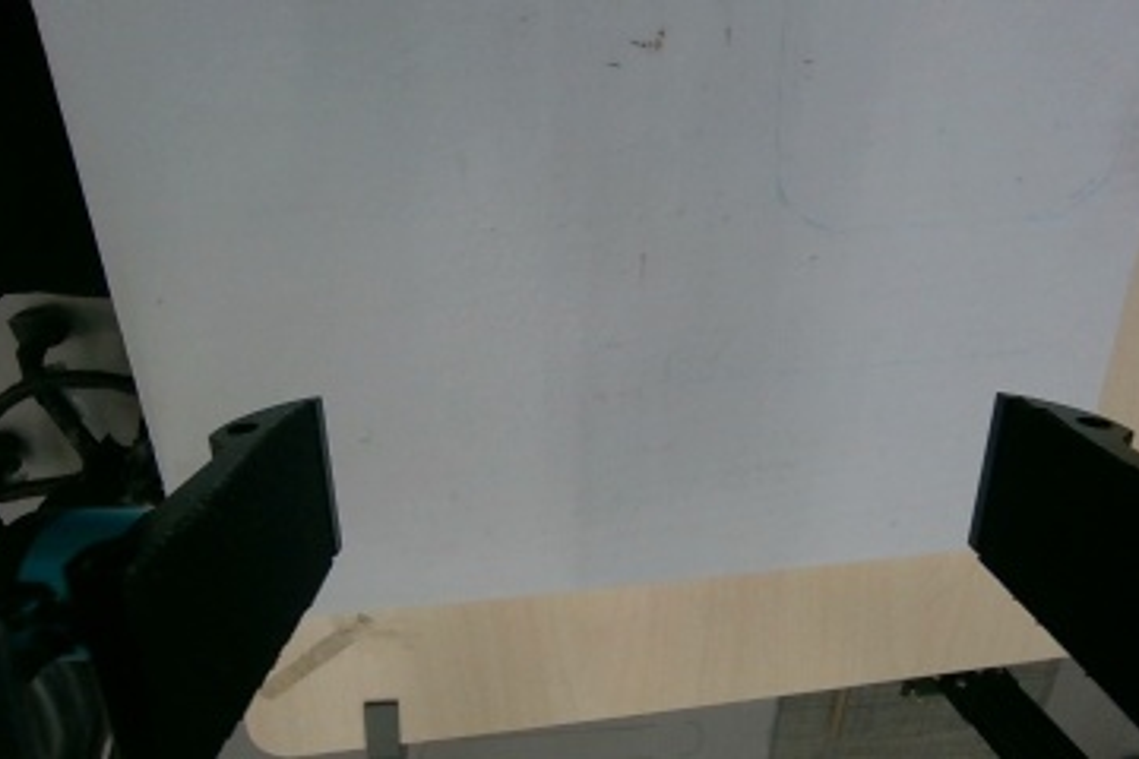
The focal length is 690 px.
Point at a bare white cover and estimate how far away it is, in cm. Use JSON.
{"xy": [621, 286], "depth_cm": 32.8}
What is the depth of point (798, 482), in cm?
37.8
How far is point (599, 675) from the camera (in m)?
0.439
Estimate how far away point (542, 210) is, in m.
0.311
